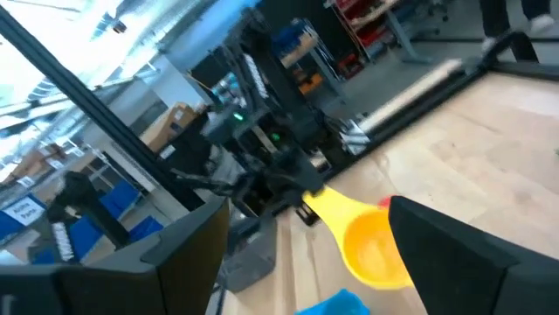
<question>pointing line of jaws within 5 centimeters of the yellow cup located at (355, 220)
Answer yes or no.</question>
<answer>no</answer>
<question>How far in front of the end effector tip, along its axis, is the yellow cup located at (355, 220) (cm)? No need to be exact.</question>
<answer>13 centimeters forward.</answer>
